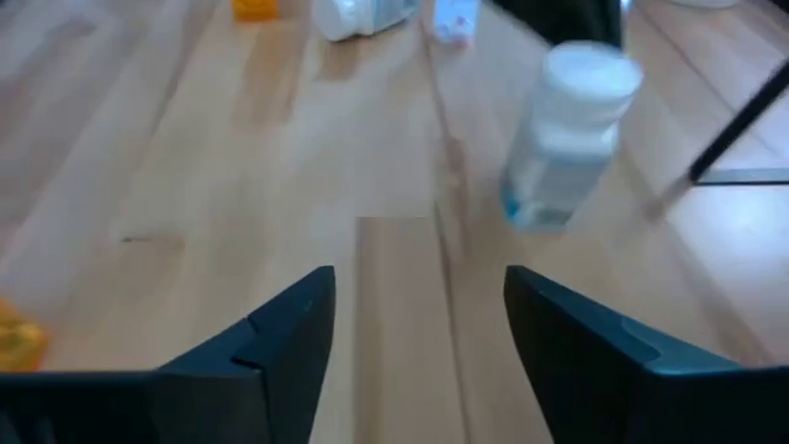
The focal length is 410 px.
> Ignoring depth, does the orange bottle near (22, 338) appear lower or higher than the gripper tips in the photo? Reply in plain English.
The orange bottle near (22, 338) is lower in the photo.
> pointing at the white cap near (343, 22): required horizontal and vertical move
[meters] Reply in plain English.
To face the white cap near (343, 22) head-on, the hand should translate 0.054 metres to the left and 0.093 metres up.
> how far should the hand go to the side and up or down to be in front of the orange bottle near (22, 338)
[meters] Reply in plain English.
The end effector points straight at the orange bottle near (22, 338) after shifting 0.165 metres to the left and 0.046 metres down.
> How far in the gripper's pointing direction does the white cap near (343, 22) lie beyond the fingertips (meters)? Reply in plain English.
The along-axis distance from the fingertips to the white cap near (343, 22) works out to 0.259 metres.
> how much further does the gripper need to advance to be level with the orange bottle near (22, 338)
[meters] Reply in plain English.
To be level with the orange bottle near (22, 338), the gripper must still advance 0.042 metres.
